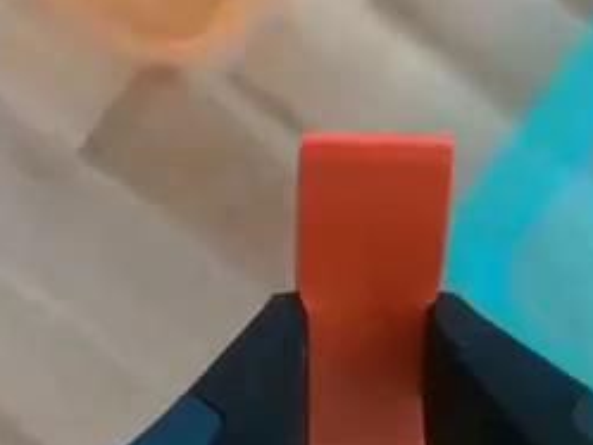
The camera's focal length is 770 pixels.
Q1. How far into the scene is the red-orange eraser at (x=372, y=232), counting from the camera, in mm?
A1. 100

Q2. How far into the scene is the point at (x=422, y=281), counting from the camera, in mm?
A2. 101

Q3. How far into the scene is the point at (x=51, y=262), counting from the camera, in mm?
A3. 233

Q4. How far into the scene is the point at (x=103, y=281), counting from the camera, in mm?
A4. 235

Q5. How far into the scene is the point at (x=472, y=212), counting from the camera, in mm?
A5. 255

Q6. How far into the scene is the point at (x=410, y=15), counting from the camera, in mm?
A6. 250

